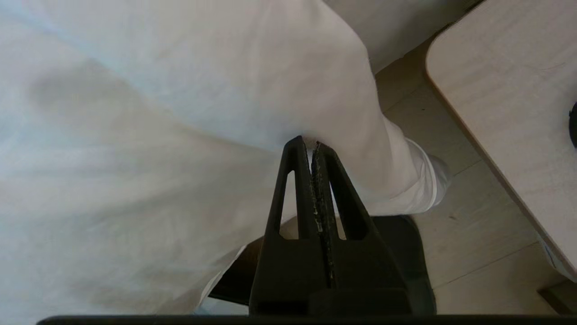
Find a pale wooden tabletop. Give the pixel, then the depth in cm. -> (504, 113), 18cm
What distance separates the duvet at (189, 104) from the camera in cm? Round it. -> Approx. 12cm
